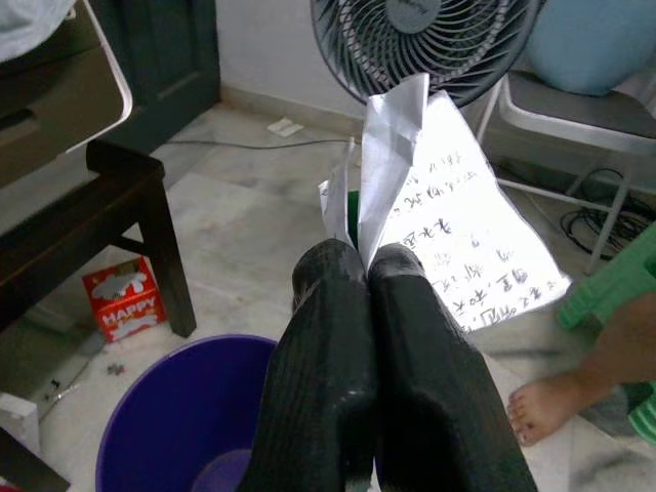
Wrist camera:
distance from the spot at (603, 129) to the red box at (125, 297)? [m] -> 1.066 metres.
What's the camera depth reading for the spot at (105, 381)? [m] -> 0.812 metres.
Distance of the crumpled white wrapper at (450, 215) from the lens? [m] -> 0.120 metres.
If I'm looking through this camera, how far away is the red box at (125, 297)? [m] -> 0.824 metres.
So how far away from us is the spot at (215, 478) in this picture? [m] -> 0.690 metres.
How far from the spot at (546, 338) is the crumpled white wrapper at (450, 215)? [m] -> 0.991 metres.
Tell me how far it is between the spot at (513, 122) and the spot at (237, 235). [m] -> 0.738 metres.
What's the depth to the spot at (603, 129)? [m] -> 0.909 metres.
